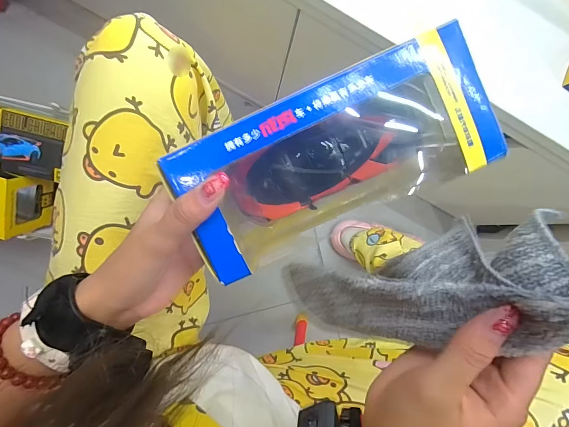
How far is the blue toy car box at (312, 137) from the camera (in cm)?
23.3
